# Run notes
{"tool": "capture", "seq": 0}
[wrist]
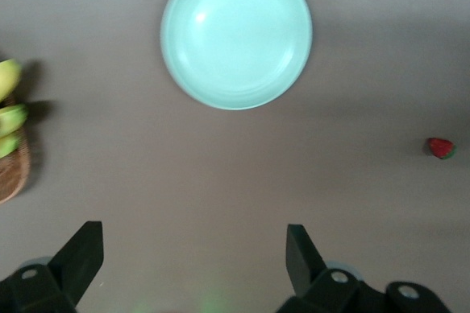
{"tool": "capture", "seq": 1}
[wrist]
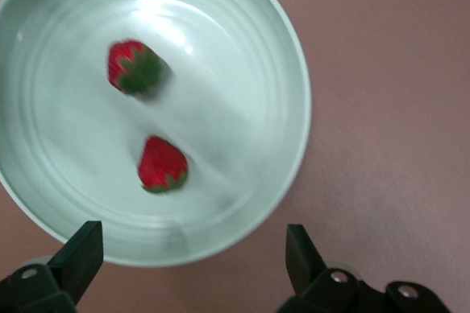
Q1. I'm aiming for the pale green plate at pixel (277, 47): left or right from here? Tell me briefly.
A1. right

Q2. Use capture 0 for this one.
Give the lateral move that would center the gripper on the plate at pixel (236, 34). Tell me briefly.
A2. Best guess: 4.1 cm right.

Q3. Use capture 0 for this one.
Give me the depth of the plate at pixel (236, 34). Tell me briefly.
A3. Close to 43.7 cm.

